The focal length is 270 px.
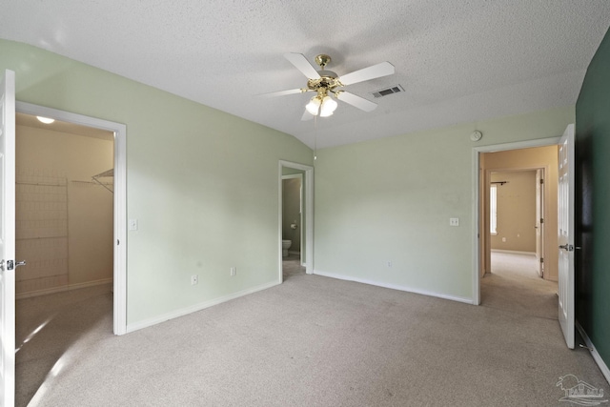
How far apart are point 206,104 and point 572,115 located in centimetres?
429

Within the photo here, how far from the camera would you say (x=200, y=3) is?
68.1 inches

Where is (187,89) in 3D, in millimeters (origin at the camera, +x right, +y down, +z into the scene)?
(-1307, -1270, 2982)

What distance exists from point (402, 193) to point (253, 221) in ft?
7.72

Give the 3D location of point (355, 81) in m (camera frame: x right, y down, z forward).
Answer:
(0.38, -0.91, 2.01)

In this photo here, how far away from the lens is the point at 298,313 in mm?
3230

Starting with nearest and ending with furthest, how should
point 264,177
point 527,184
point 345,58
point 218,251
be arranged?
point 345,58
point 218,251
point 264,177
point 527,184

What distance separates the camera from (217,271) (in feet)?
11.7

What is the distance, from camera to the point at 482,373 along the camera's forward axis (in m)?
2.05

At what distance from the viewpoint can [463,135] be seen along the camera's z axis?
3674 millimetres

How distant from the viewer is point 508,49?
7.15ft

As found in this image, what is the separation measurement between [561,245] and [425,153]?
192 cm

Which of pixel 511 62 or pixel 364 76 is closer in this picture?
pixel 364 76

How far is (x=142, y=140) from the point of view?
9.38 feet

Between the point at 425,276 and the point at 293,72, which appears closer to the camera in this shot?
the point at 293,72

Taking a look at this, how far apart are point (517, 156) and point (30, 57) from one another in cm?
706

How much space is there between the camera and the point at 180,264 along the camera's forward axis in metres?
3.17

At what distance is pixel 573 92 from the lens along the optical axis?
2809 millimetres

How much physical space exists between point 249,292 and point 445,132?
12.0 ft

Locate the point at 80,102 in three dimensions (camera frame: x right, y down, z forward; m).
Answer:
(-2.06, -0.93, 2.46)

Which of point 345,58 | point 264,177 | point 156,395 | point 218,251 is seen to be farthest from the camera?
point 264,177

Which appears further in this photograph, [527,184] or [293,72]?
[527,184]

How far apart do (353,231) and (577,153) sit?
2.96 m
